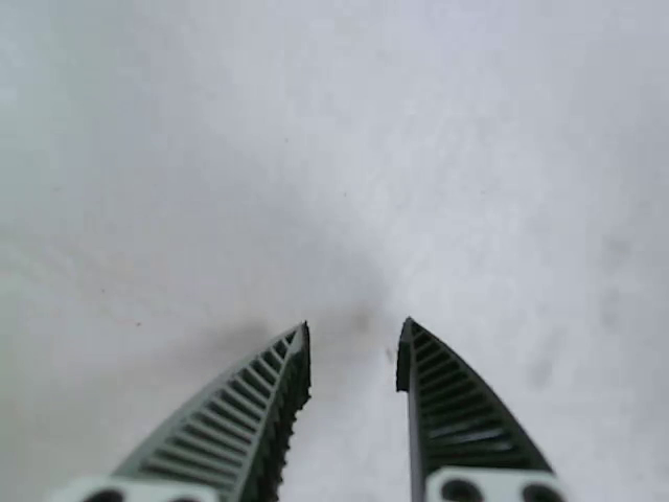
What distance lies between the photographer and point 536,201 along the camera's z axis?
13.8 centimetres

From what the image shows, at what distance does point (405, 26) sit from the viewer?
5.45 inches

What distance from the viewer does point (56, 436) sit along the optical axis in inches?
5.29

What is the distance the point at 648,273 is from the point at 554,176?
0.040 metres

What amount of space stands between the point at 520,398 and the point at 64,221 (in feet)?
0.462

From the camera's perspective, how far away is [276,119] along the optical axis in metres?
0.137

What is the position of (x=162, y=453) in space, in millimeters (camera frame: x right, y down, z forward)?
(-31, 36, 85)

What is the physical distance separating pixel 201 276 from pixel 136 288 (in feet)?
0.061

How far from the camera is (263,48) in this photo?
0.452 feet

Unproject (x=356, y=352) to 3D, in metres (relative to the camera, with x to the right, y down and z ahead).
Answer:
(0.007, 0.029, 0.136)

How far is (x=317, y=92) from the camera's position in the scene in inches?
5.42

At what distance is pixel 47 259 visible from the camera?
5.33 inches

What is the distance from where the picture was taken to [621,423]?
0.138 metres

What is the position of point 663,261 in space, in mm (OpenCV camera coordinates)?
(96, 3, 139)

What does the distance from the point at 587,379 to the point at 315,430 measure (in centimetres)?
8.0

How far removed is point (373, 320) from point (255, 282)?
0.118 ft

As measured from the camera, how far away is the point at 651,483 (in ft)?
0.451
